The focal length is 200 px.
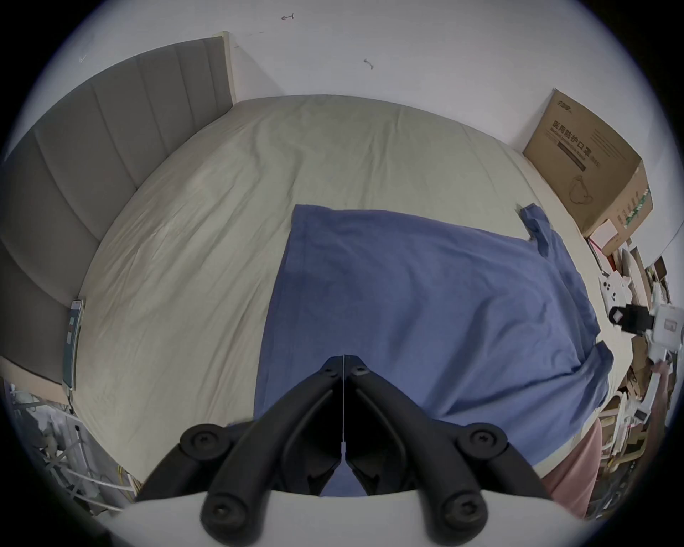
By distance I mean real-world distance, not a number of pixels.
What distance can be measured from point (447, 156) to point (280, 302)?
1.643 ft

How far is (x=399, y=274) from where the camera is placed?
0.222m

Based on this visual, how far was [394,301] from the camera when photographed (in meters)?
0.206

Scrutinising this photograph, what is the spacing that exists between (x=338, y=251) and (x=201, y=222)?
0.204 m

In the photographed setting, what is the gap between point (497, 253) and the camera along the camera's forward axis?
260 mm

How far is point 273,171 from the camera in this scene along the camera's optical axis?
30.3cm

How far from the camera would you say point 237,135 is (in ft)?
1.276

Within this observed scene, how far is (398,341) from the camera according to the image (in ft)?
0.611

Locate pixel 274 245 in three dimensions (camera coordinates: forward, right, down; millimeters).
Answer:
(230, -80, -35)

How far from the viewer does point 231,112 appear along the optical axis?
525 mm

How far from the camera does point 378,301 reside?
0.205 m

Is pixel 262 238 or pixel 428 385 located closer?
pixel 428 385

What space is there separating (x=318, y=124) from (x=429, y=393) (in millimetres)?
583

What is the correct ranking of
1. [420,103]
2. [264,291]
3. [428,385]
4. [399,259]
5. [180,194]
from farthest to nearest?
1. [420,103]
2. [180,194]
3. [399,259]
4. [264,291]
5. [428,385]

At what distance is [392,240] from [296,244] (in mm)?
117

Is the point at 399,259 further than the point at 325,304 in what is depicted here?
Yes

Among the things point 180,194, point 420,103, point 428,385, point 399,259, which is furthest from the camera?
point 420,103

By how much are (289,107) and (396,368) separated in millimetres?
765

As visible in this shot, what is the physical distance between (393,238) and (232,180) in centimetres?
28.0

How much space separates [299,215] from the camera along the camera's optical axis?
25.5cm

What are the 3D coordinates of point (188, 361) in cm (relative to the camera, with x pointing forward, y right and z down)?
(15.5, -15.6, 8.9)

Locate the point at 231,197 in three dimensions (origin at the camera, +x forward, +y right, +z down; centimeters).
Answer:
(26.8, -17.1, -11.9)

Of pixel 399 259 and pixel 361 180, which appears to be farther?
pixel 361 180
